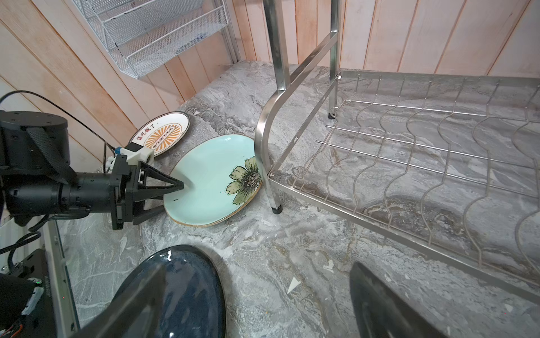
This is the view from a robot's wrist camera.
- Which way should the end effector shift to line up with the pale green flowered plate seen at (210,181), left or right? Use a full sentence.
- Relative to my fingers, the pale green flowered plate seen at (210,181) is on my left.
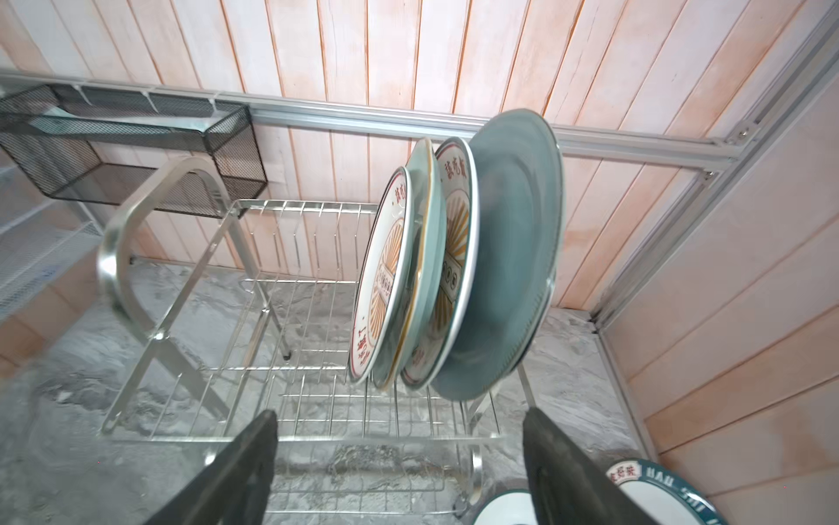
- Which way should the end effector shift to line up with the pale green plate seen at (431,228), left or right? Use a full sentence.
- Relative to my fingers, the pale green plate seen at (431,228) is on my right.
